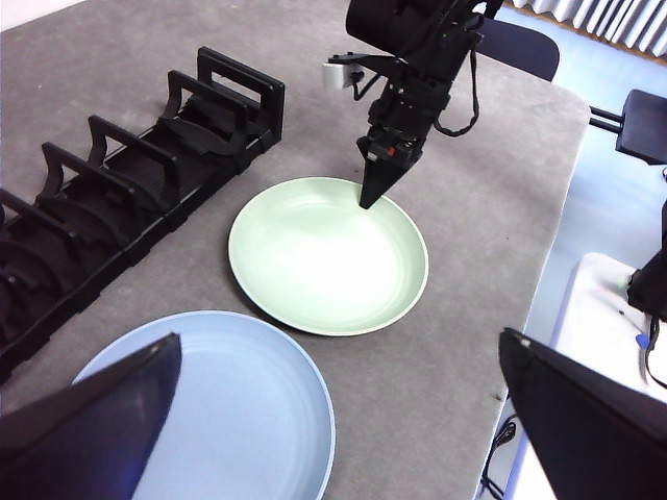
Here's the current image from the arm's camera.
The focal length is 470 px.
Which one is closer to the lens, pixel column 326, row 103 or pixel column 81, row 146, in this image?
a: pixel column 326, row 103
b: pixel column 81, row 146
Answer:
b
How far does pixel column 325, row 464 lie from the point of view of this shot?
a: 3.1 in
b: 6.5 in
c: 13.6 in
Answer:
c
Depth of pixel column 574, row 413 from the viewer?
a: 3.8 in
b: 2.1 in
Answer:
a
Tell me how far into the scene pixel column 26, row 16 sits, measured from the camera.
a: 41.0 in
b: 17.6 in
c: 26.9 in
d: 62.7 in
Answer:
c
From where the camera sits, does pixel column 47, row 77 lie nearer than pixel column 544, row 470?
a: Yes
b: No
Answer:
b
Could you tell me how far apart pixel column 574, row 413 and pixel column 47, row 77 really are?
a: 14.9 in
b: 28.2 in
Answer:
b
